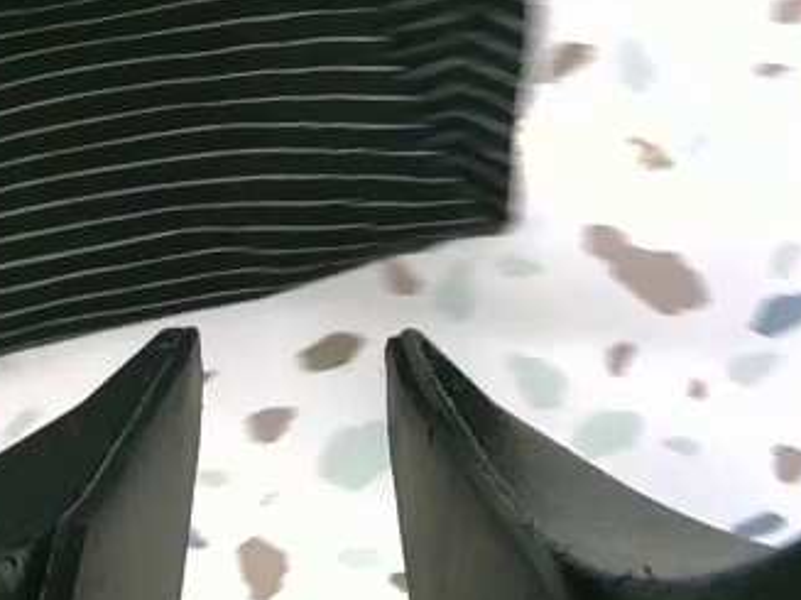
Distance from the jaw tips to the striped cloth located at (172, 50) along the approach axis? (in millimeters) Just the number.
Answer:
57
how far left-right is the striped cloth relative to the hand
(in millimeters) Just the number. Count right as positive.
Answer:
-22
